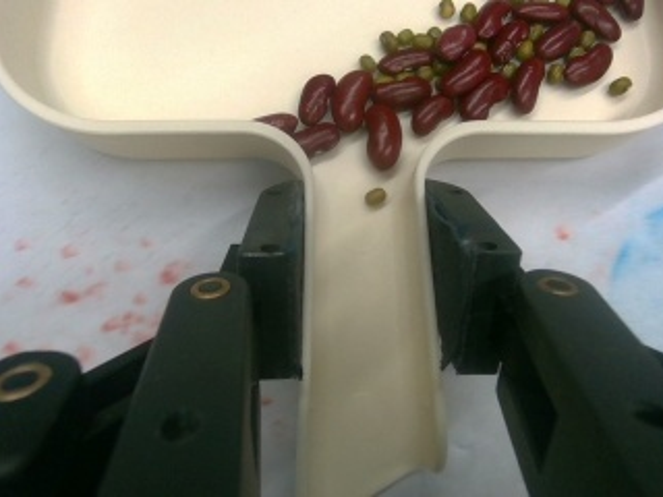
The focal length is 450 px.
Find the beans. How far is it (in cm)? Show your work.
Location: (463, 67)
Edges: (447, 94), (488, 53)
Apparent size = sqrt((488 - 447)^2 + (94 - 53)^2) = 58 px
Actual size: about 1.4 cm
Depth = focal length * actual size / apparent size = 450 * 1.4 / 58 = 10.9 cm
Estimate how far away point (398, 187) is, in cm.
10.5
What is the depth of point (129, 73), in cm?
11.4
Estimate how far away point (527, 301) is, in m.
0.06
